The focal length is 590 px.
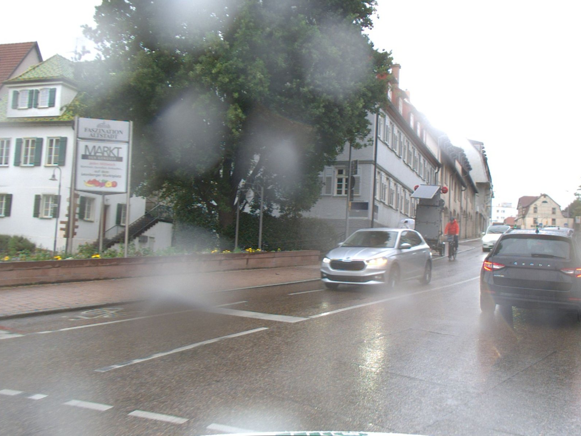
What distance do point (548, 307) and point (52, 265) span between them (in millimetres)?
9827

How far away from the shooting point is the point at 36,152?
117ft

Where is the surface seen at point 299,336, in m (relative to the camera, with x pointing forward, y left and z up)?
(7.79, -0.12, -1.50)

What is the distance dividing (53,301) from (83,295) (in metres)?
0.92

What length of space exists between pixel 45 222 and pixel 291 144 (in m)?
19.4

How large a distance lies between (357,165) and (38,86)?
71.3ft

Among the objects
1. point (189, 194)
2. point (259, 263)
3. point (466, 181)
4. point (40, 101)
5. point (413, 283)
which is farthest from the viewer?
point (466, 181)

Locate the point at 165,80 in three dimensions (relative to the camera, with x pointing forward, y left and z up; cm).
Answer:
(2135, 454, 477)

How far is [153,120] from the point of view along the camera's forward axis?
20.3 m

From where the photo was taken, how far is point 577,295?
8881 mm

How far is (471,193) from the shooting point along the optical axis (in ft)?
260

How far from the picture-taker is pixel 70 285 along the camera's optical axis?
1263 cm

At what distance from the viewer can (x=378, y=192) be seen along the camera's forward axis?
30.1 metres

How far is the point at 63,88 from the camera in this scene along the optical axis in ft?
117

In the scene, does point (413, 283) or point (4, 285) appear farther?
point (413, 283)

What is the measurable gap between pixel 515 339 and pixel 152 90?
15.0 m

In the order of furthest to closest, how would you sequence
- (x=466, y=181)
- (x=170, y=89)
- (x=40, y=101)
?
(x=466, y=181), (x=40, y=101), (x=170, y=89)

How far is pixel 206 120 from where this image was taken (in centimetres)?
2012

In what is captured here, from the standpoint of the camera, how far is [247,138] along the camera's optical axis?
2040 cm

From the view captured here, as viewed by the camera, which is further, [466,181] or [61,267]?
[466,181]

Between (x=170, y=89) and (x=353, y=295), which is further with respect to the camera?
(x=170, y=89)

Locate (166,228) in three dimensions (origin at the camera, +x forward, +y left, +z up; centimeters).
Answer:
(4087, 864, -70)

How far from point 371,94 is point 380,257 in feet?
34.5
